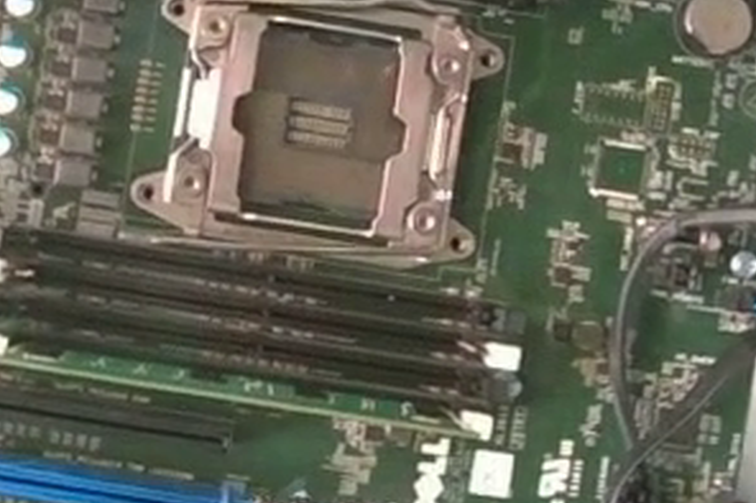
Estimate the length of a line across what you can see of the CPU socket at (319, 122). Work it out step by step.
Physical size ≈ 8.3 cm
Edges: (180, 101), (457, 144)
Size in pixels = √((457 − 180)² + (144 − 101)²) = 280 px
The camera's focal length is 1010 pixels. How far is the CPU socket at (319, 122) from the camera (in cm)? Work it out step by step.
Depth = focal length × physical size ÷ size in pixels = 1010 × 8.3 ÷ 280 = 29.9 cm
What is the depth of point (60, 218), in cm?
30.0
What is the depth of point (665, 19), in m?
0.31
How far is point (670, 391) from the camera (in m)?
0.30
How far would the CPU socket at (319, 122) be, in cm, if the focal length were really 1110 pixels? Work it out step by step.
Depth = focal length × physical size ÷ size in pixels = 1110 × 8.3 ÷ 280 = 32.9 cm
